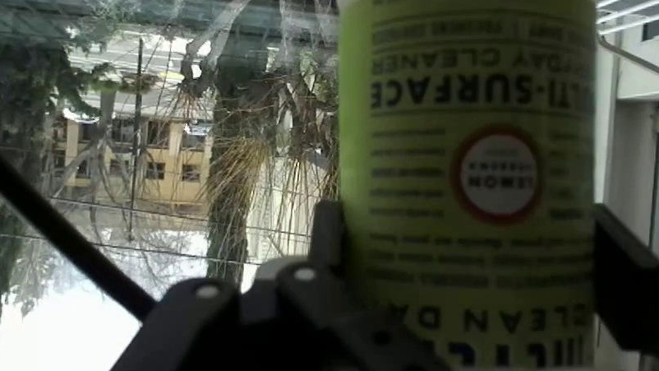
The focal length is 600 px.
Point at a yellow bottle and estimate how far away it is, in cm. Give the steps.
Position in the image: (426, 87)
Edge pixels: (339, 149), (595, 148)
Size in the image = √((595 − 339)² + (149 − 148)²) = 256 px
Real size ≈ 6.0 cm
Distance = focal length × real size / size in the image = 600 × 6.0 / 256 = 14.1 cm
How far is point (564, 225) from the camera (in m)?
0.132
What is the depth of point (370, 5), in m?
0.140
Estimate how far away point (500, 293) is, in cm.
12.6
